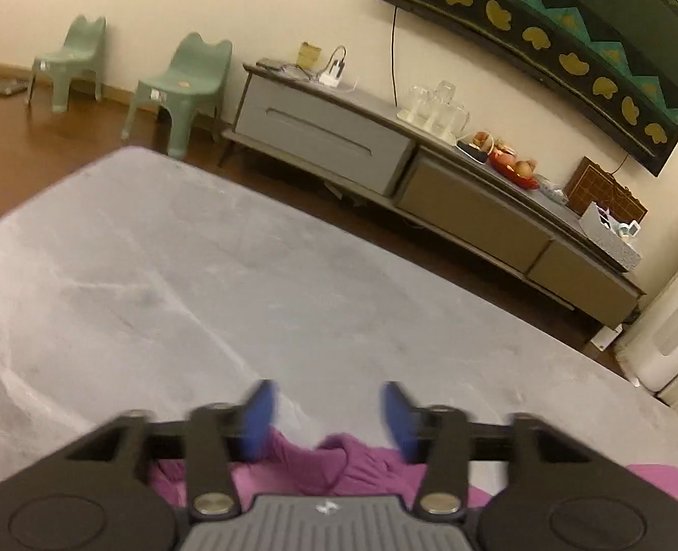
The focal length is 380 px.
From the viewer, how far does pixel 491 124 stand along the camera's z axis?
1.431 metres

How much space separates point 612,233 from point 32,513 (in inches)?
61.92

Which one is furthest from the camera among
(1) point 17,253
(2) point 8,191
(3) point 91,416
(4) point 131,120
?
(4) point 131,120

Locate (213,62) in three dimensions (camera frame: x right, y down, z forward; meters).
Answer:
(-0.513, -0.902, 1.374)

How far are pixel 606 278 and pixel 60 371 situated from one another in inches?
63.88

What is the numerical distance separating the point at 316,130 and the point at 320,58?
0.421 metres

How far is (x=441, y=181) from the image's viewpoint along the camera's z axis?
123.4cm

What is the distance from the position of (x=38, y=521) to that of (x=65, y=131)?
1.772 metres

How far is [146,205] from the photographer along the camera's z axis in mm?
354

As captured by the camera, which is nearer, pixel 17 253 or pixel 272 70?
pixel 17 253

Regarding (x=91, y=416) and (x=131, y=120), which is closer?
(x=91, y=416)

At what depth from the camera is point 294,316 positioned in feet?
1.046

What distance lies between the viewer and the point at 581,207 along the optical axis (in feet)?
4.838

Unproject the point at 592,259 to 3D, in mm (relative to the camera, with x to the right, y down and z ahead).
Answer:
(975, -81, 1247)

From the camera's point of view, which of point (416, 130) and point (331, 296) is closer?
point (331, 296)

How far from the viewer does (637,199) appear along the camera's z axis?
1.399 metres

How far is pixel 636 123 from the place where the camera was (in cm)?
115.3

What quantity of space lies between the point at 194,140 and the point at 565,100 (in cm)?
156.0

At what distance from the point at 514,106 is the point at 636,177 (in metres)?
0.698

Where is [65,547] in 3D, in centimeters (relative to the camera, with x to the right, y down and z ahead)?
(-4.5, 4.4, 3.9)

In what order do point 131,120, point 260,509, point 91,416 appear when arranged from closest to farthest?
point 260,509 → point 91,416 → point 131,120

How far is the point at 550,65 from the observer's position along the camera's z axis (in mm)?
1158

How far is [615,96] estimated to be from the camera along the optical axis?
1.130 meters
